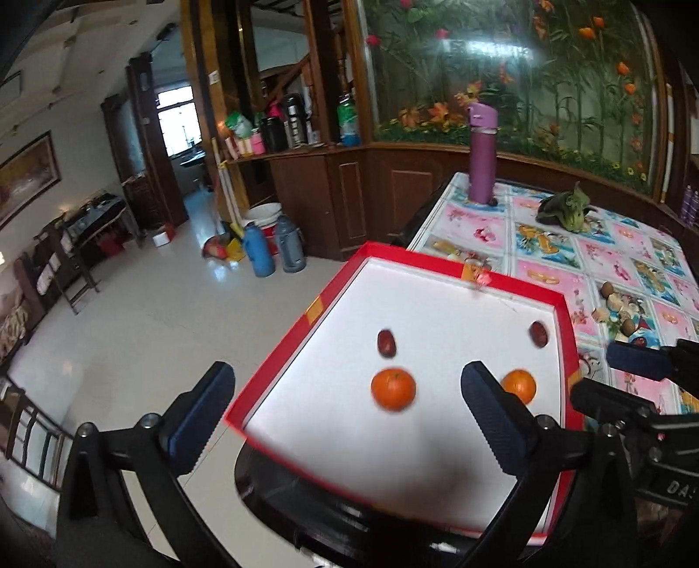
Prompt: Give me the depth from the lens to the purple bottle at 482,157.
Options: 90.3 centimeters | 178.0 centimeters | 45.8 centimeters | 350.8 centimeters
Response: 45.8 centimeters

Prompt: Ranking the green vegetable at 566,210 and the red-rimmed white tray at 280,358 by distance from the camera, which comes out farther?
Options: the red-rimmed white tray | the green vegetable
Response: the green vegetable

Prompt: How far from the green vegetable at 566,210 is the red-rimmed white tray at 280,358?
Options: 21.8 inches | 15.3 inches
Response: 21.8 inches

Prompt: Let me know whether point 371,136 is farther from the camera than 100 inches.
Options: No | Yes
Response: No

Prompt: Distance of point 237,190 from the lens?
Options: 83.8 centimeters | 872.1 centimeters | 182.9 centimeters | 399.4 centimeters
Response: 182.9 centimeters

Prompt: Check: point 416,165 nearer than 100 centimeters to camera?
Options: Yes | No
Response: No

